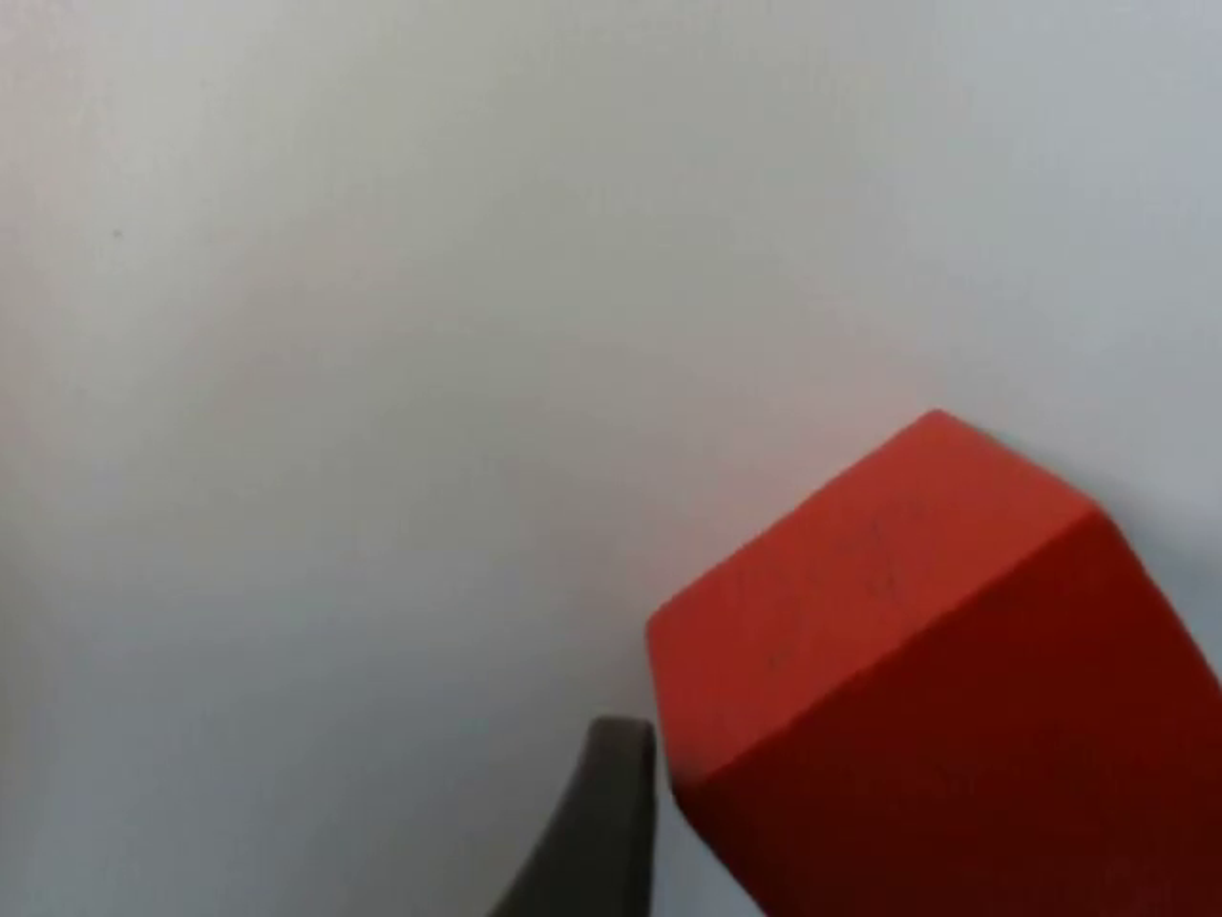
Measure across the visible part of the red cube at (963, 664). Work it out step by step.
True size ≈ 6.0 cm
Opposite edges: (653, 664), (1207, 664)
Size in pixels = 1207 − 653 = 554 px
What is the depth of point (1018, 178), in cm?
14.8
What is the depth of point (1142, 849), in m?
0.118
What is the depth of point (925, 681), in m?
0.112
